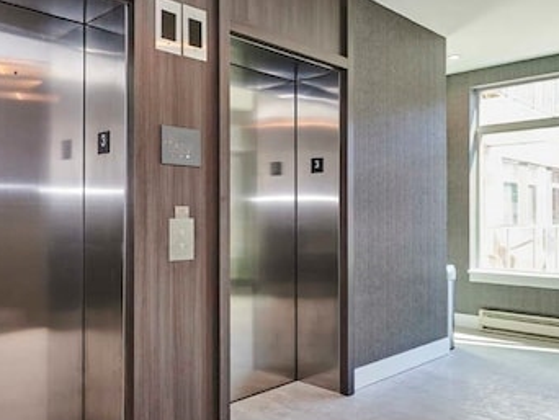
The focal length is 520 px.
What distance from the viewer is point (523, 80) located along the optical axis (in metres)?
6.61

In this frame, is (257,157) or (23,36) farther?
(257,157)

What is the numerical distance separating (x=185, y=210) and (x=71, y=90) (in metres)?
0.98

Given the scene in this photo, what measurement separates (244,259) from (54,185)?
170 centimetres

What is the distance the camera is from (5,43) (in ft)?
8.81

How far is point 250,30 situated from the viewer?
3.30 metres

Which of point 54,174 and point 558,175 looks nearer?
point 54,174

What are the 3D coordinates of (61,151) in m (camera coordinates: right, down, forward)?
(-1.27, -0.34, 2.88)

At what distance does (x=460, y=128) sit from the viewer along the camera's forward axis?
23.1 feet

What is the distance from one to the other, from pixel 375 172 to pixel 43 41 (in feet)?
9.10

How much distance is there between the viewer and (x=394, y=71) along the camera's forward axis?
4750mm

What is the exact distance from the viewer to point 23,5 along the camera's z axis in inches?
106

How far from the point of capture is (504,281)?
6.66m

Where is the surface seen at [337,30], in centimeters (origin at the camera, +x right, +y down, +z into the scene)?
(44, -140, 410)

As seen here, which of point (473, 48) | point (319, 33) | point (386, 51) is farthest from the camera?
point (473, 48)

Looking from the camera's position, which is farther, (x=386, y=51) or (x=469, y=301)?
(x=469, y=301)

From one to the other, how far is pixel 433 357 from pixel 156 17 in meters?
4.13

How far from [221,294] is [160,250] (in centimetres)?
50

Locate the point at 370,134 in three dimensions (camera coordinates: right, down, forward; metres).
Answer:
(0.74, -0.63, 4.42)

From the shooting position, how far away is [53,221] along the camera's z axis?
2.87 m

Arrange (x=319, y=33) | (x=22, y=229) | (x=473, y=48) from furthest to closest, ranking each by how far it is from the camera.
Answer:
(x=473, y=48) → (x=319, y=33) → (x=22, y=229)

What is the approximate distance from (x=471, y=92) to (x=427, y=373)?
3.88m

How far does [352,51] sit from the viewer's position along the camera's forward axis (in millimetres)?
4203
